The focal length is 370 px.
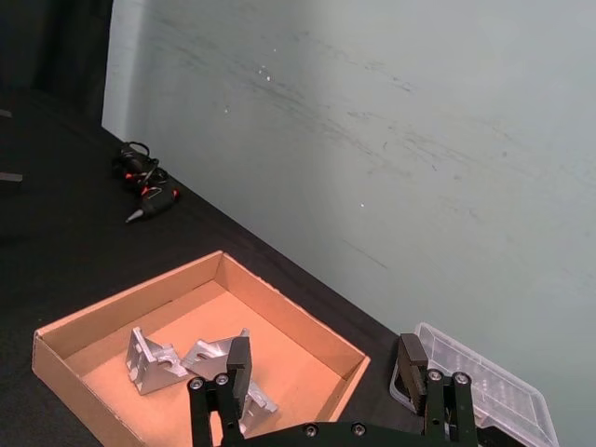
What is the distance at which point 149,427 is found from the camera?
26.1cm

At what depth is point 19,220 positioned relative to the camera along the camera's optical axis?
38.9cm

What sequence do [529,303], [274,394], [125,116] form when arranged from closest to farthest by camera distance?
[274,394] → [529,303] → [125,116]

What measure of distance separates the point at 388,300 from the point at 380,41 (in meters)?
0.509

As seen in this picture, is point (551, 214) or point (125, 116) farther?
point (125, 116)

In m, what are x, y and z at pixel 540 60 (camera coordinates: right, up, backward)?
(0.374, 0.251, -0.558)

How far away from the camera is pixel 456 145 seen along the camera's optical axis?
0.643 metres

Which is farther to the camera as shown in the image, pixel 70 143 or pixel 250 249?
pixel 70 143

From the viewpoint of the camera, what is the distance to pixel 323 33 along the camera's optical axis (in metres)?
0.722

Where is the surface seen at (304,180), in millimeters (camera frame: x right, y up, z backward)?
(17, 97, -810)

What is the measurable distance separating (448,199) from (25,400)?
25.44 inches

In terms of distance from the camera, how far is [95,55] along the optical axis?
86.2cm

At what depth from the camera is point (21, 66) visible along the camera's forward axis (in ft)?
2.412

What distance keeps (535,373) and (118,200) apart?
2.475 feet

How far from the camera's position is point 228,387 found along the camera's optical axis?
135mm

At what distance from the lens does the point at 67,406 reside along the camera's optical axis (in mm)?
252

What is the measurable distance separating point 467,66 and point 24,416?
2.331ft

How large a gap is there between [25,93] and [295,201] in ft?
1.827

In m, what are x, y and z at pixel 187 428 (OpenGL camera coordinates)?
(-0.082, -0.152, -0.271)

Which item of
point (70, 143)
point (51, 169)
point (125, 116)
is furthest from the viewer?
point (125, 116)

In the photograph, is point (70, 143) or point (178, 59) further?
point (178, 59)

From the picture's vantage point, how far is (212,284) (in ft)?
1.393

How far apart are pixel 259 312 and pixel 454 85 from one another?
50.7cm
